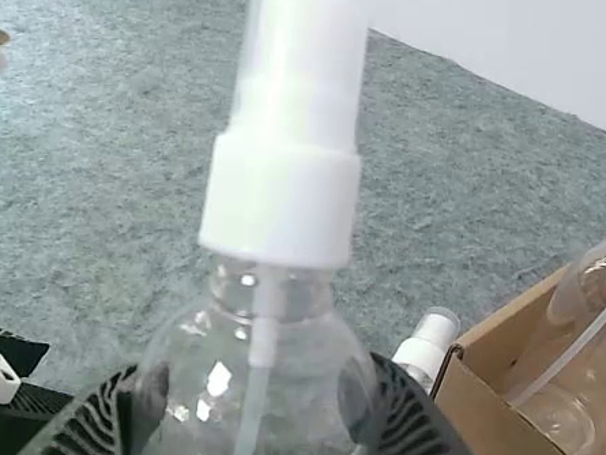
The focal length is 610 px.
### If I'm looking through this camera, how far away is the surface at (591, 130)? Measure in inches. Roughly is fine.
21 inches.

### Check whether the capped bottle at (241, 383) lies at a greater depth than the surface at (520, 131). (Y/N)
N.

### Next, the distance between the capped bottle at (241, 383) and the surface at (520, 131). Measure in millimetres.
476 millimetres.

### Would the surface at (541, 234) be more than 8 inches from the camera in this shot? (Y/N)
Y.

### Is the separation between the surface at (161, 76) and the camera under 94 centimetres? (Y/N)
Y.

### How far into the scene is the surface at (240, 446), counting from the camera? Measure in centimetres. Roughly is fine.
11 centimetres.

